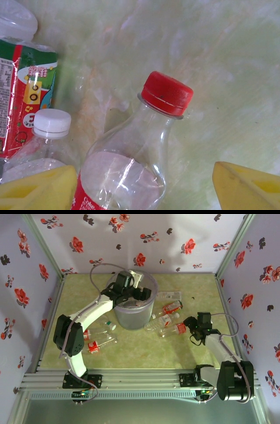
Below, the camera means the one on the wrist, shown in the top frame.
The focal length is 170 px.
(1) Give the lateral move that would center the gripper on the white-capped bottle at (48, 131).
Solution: left 8.6 centimetres
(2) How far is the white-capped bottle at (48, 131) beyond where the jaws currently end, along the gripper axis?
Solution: approximately 6.0 centimetres
